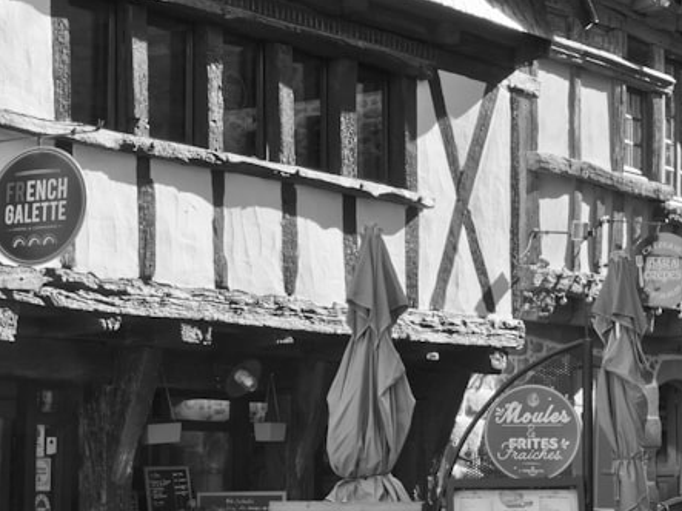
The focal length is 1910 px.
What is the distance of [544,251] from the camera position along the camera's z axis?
15264mm

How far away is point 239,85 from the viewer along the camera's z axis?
12770mm

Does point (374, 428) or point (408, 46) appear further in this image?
point (408, 46)

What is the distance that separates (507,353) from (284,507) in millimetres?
6784

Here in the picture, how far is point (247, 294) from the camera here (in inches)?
474

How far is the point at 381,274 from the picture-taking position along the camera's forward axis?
9.08m

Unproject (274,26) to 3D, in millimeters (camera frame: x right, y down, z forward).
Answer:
(-437, -1516, 12685)

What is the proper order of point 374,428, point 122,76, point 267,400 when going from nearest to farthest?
1. point 374,428
2. point 122,76
3. point 267,400

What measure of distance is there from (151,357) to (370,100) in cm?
295

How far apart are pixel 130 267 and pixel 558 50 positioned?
545cm

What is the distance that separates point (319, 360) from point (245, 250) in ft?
5.45

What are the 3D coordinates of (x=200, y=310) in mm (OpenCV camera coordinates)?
(-850, 333, 11668)

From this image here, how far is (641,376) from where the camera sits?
11378mm

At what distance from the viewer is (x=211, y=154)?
11814mm

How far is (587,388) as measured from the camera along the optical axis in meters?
8.12

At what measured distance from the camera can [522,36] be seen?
14.5 m

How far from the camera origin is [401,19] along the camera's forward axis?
13.8 m

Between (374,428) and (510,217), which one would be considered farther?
(510,217)

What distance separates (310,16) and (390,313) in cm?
437

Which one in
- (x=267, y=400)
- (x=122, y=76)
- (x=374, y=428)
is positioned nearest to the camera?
(x=374, y=428)

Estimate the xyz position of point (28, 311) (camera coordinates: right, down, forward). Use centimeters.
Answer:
(-173, 31, 1073)

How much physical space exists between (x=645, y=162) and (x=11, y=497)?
7121 mm
